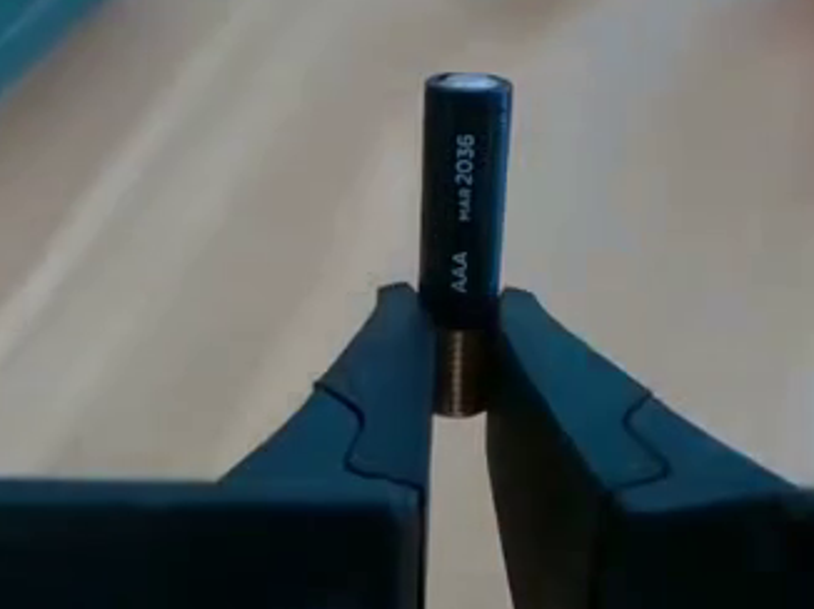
* **length (the black Duracell battery):** 0.042m.
* **the black Duracell battery distance to camera:** 0.096m.
